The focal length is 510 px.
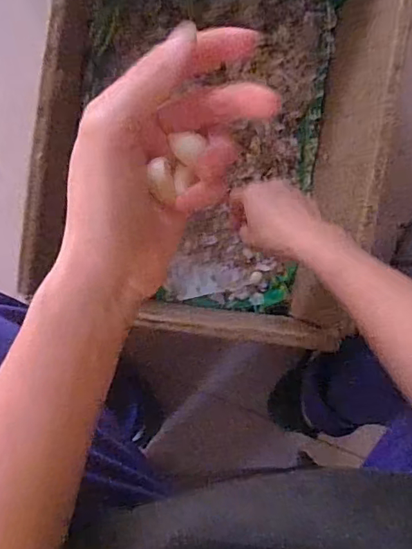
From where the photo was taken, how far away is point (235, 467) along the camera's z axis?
2.387ft

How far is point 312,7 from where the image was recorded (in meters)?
0.688

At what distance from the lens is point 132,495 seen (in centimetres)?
33.0

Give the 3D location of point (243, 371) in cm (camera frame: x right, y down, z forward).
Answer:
(5.5, 14.6, 74.2)

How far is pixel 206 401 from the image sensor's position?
0.730 meters

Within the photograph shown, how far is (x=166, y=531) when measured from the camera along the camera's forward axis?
1.059 ft

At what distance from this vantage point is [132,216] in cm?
22.1

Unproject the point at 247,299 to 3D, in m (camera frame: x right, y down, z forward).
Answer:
(0.056, 0.037, 0.682)

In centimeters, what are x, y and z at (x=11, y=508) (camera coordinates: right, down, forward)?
(-9.5, 11.6, 24.1)

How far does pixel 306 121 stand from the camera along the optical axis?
0.702 m

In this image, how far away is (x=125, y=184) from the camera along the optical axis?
0.212m

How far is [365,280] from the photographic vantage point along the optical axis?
381 mm

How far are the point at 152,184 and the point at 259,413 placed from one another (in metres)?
0.563
